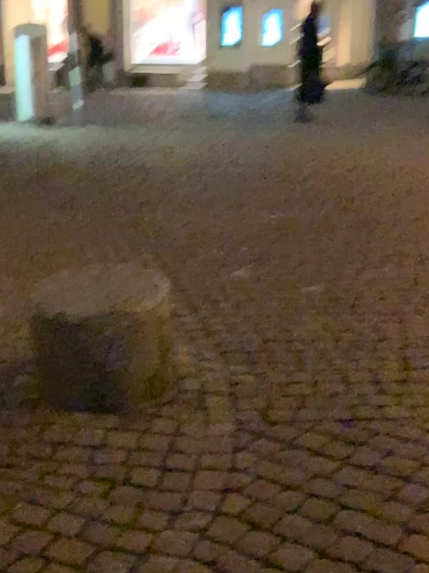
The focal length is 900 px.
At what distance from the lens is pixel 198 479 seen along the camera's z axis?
2593 millimetres

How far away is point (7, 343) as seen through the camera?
3.58 meters

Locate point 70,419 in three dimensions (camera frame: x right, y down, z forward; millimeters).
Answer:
(-471, 437, 2930)

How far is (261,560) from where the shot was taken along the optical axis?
219 cm

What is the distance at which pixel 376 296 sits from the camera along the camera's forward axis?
4.22 meters

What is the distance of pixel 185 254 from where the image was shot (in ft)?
16.3

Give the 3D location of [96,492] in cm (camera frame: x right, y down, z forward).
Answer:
(-34, 58, 252)

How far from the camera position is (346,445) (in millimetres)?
2761

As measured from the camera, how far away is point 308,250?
4990mm

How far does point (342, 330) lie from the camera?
3780mm

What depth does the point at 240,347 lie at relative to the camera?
11.8 feet
